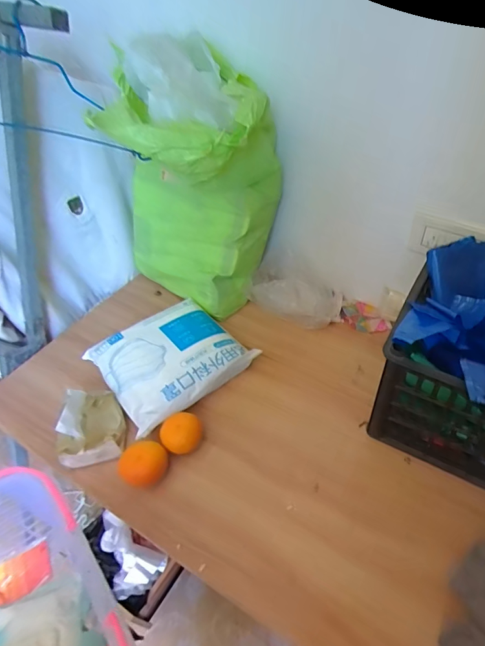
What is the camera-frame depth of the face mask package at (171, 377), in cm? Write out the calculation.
Opposite edges: (136, 435), (261, 351)
True span across the line of sight ~ 29.5 cm
Span in pixels = sqrt((261 - 136)**2 + (435 - 351)**2) = 151 px
Focal length ~ 390 px
Depth = focal length * true span / span in pixels = 390 * 29.5 / 151 = 76.2 cm
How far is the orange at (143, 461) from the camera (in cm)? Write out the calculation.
Opposite edges: (117, 463), (169, 463)
True span across the line of sight ~ 8.4 cm
Span in pixels = 169 - 117 = 52 px
Depth = focal length * true span / span in pixels = 390 * 8.4 / 52 = 63.0 cm
